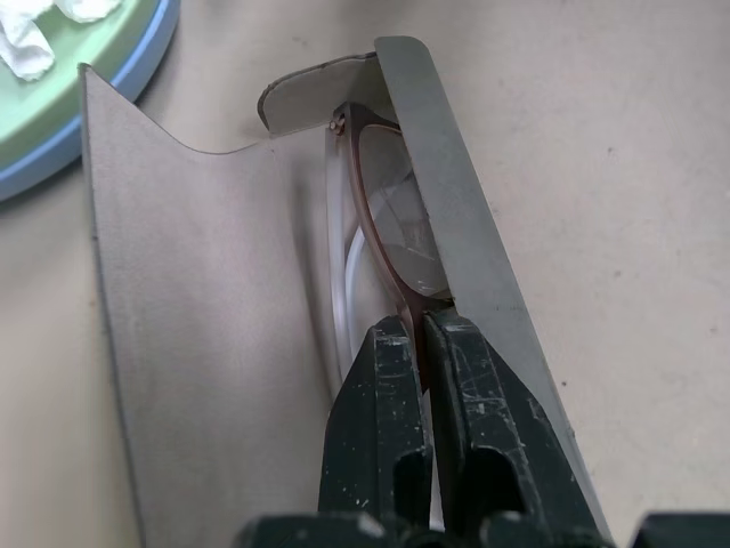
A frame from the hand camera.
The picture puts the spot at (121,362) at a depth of 9.9 cm.
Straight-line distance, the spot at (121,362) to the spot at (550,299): 11.4 cm.
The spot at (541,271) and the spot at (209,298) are 9.7 cm apart.
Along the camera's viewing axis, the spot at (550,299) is 13.2 cm out.
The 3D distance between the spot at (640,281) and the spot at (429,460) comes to 10.3 cm.
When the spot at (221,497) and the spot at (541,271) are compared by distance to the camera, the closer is the spot at (221,497).
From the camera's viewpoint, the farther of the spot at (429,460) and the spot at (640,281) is the spot at (640,281).
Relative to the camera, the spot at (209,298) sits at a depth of 12.5 cm.
